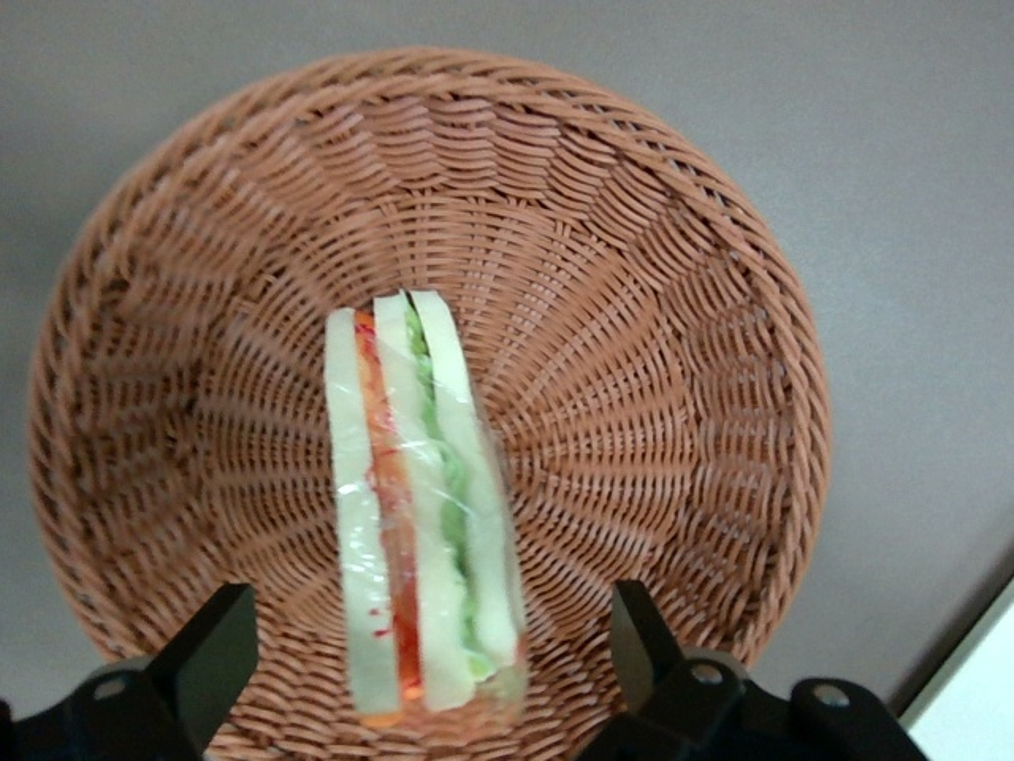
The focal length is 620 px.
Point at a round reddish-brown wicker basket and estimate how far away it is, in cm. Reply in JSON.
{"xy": [666, 317], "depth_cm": 25.9}
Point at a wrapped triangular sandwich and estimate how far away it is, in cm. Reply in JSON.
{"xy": [420, 523], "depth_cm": 17.5}
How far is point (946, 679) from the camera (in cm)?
30.9
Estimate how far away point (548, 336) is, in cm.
25.8
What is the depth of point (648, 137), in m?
0.20
